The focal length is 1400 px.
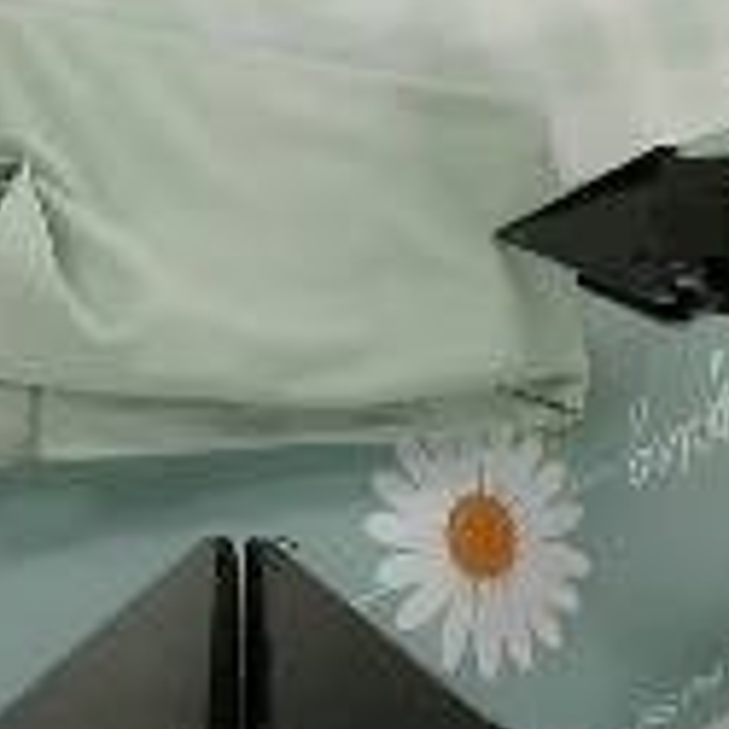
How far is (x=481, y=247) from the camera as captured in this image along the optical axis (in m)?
0.663

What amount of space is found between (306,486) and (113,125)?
0.555ft

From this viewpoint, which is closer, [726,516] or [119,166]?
[119,166]

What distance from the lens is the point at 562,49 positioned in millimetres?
719

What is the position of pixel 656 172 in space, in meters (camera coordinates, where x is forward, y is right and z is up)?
(0.557, 0.113, 0.075)

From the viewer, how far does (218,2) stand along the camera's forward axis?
2.000 ft

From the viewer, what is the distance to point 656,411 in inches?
27.76

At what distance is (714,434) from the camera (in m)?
0.723

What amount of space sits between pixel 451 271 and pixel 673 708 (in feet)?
0.758

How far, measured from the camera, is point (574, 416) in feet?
2.199

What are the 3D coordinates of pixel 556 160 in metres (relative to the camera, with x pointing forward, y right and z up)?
(0.702, 0.095, 0.101)

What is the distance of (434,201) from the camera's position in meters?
0.655

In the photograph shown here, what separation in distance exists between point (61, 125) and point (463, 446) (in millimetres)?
227

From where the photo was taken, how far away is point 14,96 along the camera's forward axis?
54.6cm

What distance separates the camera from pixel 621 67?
740 millimetres

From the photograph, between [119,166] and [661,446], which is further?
[661,446]

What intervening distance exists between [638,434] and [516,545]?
0.098 meters

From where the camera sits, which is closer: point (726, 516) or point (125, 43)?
point (125, 43)

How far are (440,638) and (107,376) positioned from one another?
7.36 inches

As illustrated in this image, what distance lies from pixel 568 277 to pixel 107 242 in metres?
0.242

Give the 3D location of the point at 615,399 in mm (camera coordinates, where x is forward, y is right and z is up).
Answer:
(691, 121, -17)
